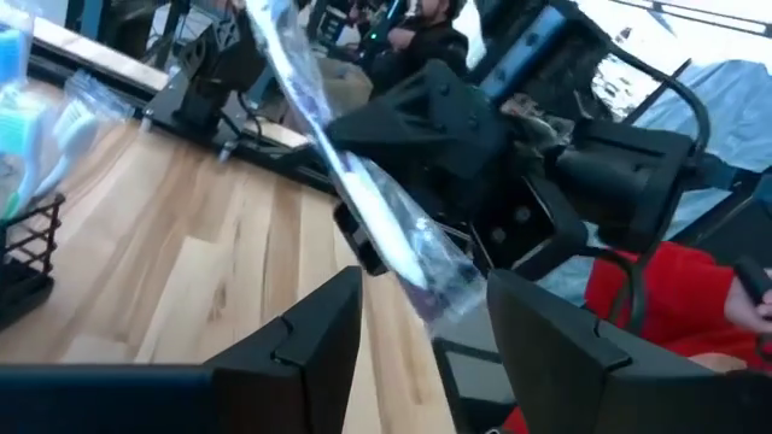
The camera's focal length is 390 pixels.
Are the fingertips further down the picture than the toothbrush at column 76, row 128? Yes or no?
yes
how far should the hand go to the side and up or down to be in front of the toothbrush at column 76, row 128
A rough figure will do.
left 169 mm, up 32 mm
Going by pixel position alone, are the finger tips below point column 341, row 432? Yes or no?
no
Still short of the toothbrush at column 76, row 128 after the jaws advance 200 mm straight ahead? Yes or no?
no
